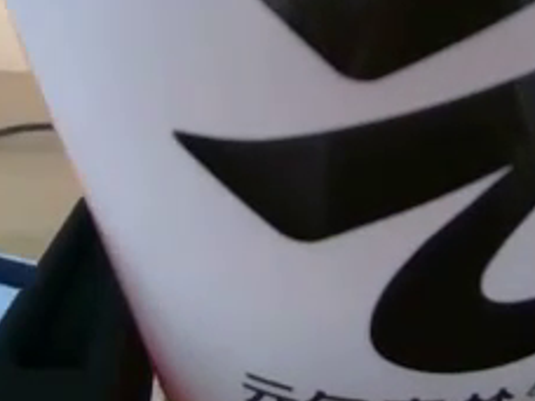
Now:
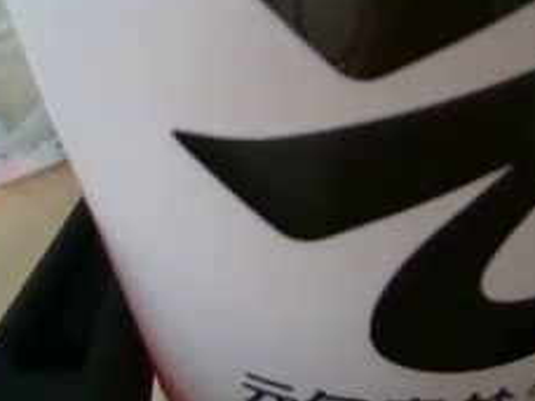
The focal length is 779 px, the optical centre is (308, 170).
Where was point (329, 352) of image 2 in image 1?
moved
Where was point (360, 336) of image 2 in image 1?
moved
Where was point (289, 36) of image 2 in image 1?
moved
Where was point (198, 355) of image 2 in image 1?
moved
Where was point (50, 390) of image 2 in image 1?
on the gripper
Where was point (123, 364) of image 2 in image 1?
on the gripper
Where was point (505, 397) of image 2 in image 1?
on the gripper
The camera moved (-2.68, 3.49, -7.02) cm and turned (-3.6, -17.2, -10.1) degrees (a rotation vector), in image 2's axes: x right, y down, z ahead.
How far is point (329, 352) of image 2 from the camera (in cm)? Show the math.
Match in image 1: it moved, so can't triangulate
Depth ≈ 7.0 cm
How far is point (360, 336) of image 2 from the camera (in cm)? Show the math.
Match in image 1: it moved, so can't triangulate
Depth ≈ 6.8 cm
